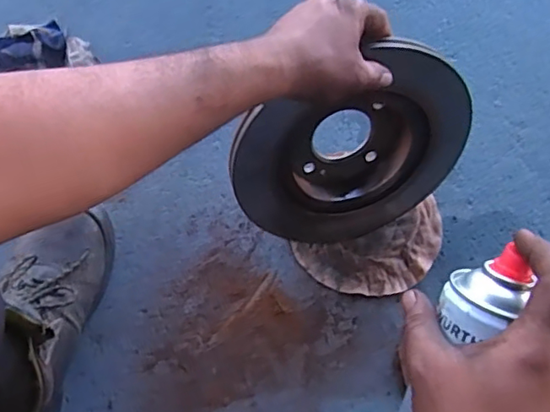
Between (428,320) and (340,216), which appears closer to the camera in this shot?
(428,320)

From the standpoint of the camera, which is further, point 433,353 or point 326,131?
point 326,131

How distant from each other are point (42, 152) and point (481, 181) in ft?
1.816

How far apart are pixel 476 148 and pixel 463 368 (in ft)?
1.571

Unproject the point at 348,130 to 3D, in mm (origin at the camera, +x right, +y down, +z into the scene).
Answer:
(94, -96, 714)

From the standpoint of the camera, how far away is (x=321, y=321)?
0.652 metres

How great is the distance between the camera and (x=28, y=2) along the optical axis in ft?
2.478

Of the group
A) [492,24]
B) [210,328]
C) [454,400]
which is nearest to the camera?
[454,400]

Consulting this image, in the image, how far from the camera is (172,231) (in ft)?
2.213

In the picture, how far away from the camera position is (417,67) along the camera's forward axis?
1.673ft

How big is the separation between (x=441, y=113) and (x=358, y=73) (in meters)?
0.160

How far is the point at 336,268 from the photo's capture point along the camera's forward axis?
664 mm

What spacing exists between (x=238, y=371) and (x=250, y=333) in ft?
0.148

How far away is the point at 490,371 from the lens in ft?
0.952

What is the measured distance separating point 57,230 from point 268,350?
0.886 ft

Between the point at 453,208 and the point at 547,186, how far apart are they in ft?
0.430

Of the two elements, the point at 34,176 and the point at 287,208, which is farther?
the point at 287,208

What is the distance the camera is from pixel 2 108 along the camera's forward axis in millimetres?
301

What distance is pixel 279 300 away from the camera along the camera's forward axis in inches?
25.88

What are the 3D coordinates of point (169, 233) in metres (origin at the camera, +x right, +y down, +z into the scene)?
(-0.127, 0.033, 0.674)

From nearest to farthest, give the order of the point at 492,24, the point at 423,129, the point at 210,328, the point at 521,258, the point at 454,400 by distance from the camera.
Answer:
1. the point at 454,400
2. the point at 521,258
3. the point at 423,129
4. the point at 210,328
5. the point at 492,24

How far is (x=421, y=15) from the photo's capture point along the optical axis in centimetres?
77.2

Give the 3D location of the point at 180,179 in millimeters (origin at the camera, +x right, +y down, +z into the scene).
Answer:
(-116, -33, 688)
